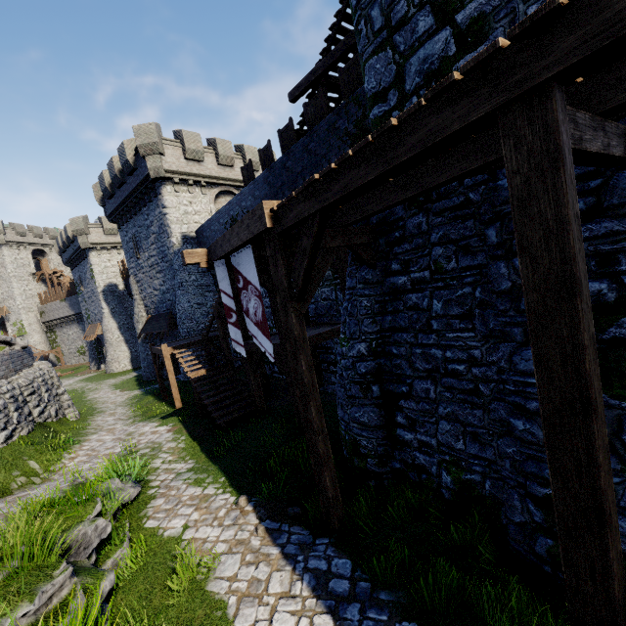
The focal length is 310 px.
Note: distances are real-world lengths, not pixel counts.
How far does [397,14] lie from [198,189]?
19.7 m

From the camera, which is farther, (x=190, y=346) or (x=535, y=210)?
(x=190, y=346)

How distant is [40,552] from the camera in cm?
416

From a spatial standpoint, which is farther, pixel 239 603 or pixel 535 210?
pixel 239 603

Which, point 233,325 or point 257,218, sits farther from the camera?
point 233,325

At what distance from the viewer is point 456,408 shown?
17.4 feet

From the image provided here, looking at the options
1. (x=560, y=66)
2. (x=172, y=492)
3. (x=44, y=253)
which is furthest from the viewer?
(x=44, y=253)

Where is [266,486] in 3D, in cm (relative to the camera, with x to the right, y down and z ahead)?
(-106, 395, 712)

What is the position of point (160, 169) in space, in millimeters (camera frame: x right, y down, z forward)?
(-9787, -9221, 20141)

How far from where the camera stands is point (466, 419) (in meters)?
5.18

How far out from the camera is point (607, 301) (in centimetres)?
366

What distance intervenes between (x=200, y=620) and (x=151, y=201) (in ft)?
76.6

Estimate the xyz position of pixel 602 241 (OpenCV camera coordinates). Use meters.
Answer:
(3.40, -0.85, 3.68)

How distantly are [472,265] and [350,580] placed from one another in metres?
5.24

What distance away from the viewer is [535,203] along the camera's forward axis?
221 centimetres

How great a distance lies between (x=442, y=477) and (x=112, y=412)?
748 inches

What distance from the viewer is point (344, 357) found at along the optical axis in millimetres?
7191

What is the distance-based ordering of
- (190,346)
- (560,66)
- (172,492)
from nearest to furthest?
(560,66), (172,492), (190,346)

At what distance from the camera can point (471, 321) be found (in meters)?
5.18

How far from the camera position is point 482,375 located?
4.94 meters

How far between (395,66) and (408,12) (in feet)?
2.49

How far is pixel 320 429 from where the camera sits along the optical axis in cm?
571

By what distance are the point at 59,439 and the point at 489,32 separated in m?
18.3
